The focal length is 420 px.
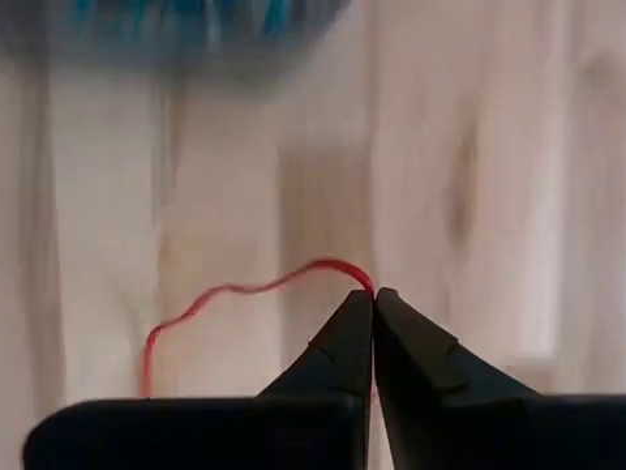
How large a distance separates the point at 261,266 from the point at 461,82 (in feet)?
0.38

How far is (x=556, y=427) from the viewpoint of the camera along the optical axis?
3.3 centimetres

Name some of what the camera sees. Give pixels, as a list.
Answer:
- single red band (235, 289)

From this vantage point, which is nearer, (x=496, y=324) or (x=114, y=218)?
(x=114, y=218)

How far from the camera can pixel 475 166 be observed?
0.602 feet

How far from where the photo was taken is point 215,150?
6.75 inches

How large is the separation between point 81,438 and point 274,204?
0.14 metres

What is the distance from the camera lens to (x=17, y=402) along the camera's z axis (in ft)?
0.56

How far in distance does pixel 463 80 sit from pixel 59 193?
0.17 metres

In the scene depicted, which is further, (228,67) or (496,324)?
(496,324)

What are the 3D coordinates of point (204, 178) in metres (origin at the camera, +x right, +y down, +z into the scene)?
(-0.043, -0.023, 0.172)

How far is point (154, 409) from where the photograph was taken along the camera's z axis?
0.04 meters

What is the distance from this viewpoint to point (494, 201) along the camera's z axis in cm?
18.6

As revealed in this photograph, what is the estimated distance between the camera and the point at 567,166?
0.19m

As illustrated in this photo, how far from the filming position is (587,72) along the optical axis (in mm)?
186

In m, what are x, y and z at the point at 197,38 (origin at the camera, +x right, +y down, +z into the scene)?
(-0.045, -0.076, 0.167)
